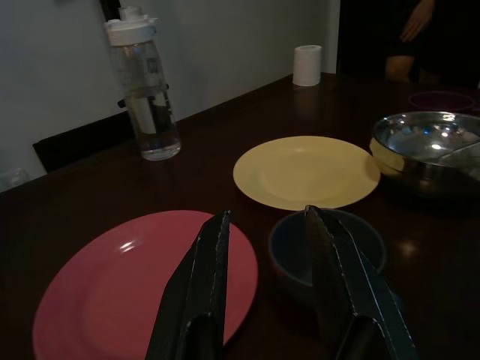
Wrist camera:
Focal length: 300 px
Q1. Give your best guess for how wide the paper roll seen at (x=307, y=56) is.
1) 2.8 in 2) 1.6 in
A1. 1)

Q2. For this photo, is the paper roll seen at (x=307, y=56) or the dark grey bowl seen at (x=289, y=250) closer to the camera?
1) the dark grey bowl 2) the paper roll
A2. 1)

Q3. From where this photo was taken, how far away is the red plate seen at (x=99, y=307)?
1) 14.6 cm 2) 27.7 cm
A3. 2)

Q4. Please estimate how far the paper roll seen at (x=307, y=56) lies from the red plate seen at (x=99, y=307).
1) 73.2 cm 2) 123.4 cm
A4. 1)

